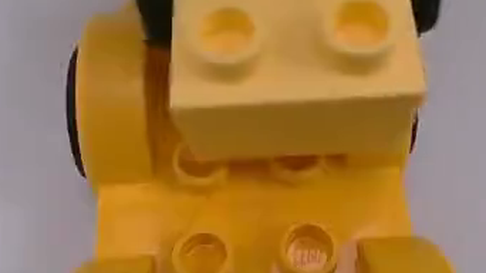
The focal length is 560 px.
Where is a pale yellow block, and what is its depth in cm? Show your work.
Pixel: (296, 78)
Edge pixels: (174, 26), (413, 15)
Size in the image = √((413 − 174)² + (26 − 15)²) = 239 px
Physical size ≈ 3.2 cm
Depth = focal length × physical size / size in the image = 560 × 3.2 / 239 = 7.5 cm
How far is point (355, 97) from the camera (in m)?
0.069
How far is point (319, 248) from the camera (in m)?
0.089
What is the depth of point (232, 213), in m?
0.092
